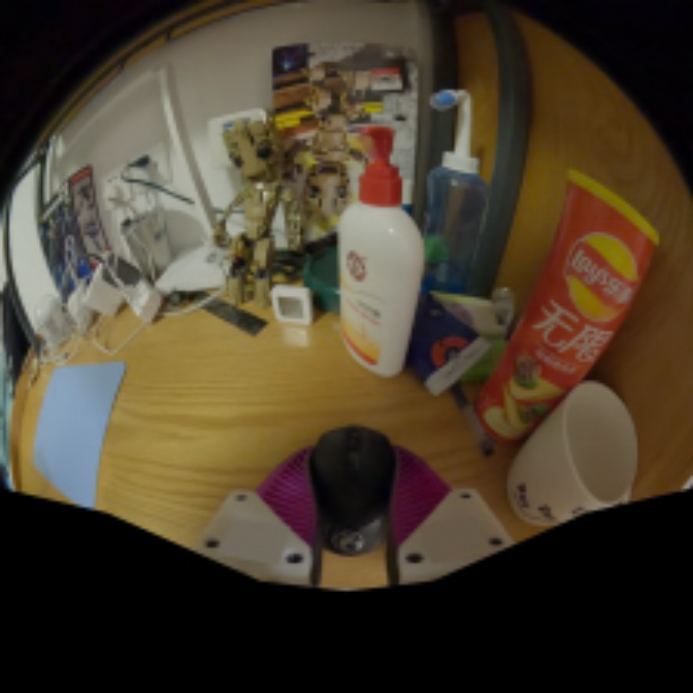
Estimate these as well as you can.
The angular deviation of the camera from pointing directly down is 42°.
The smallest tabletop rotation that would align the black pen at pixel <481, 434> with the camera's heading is 15°.
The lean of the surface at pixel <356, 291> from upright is 0°.
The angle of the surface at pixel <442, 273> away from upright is 1°.
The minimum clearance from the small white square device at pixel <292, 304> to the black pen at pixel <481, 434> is 16.4 cm.
